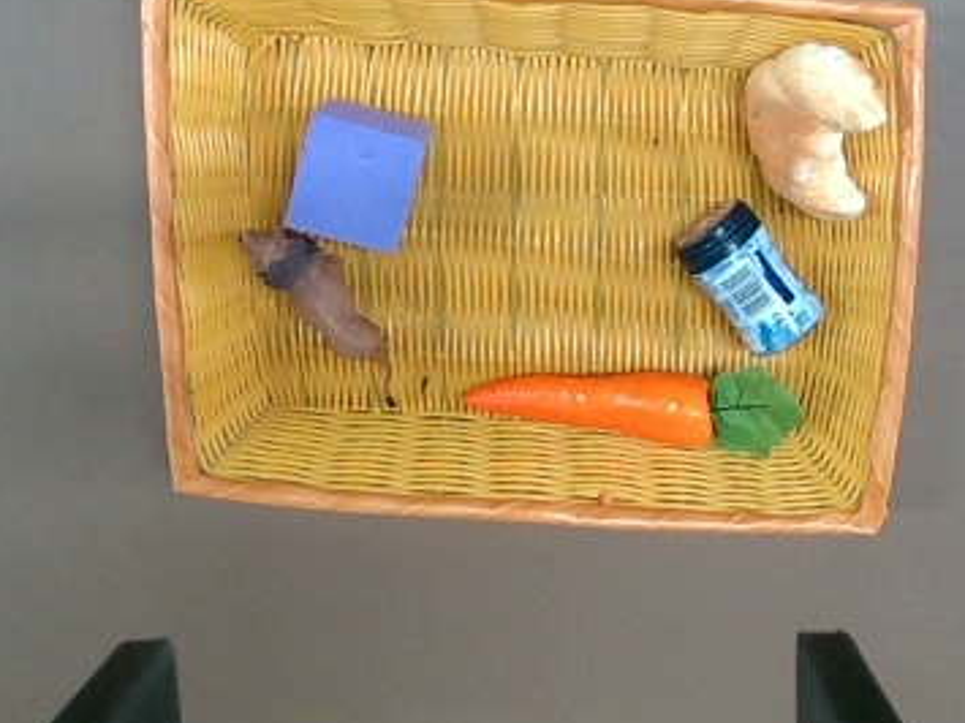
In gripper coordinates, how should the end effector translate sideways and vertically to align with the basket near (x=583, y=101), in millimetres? 27 to the right; 102 up
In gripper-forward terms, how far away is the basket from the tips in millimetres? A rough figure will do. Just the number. 437
